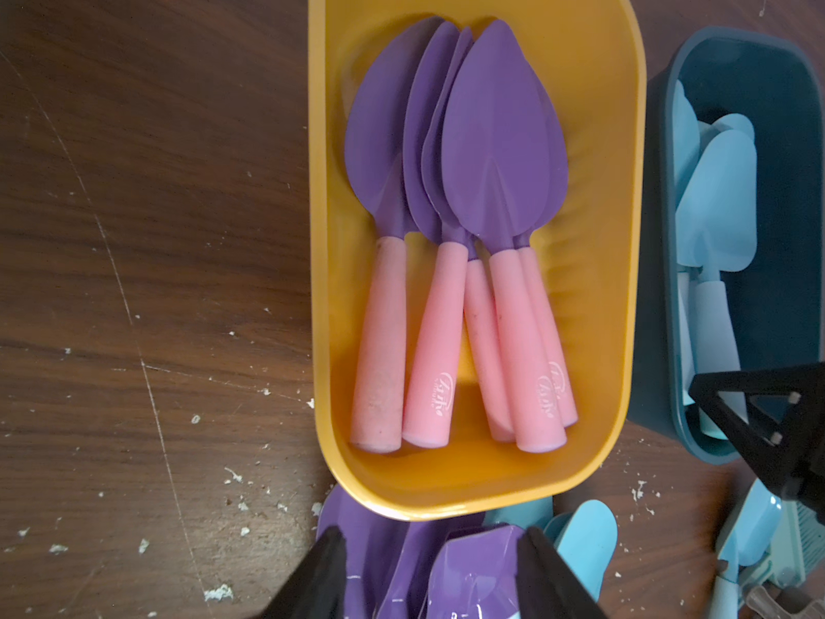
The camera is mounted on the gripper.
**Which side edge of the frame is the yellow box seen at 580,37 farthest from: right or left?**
left

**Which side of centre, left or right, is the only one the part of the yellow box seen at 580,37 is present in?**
right

